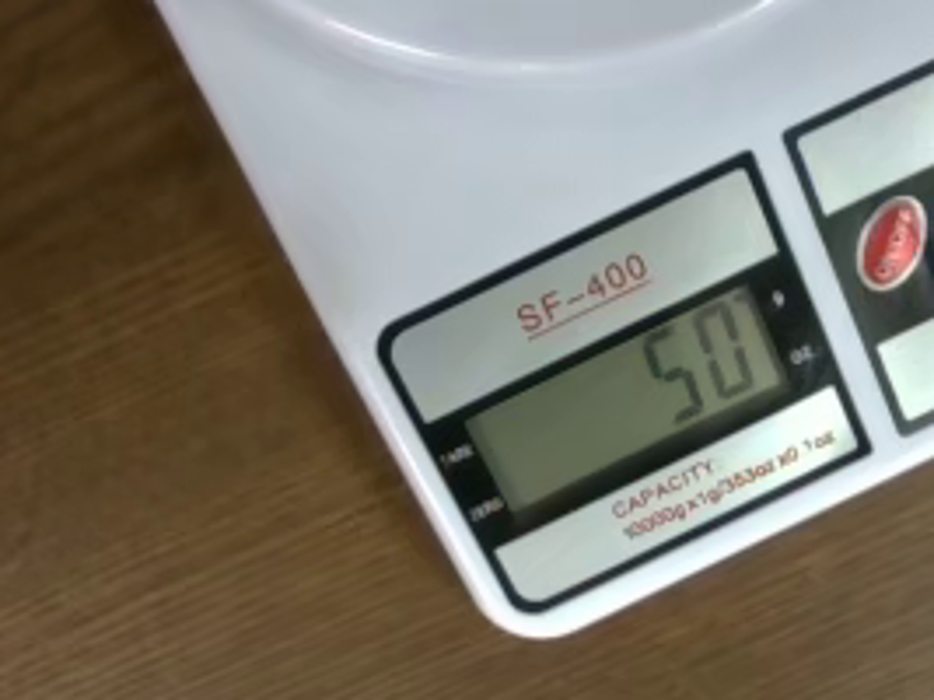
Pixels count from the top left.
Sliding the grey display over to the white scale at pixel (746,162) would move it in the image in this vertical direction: up.
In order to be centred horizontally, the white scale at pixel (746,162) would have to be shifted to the left.
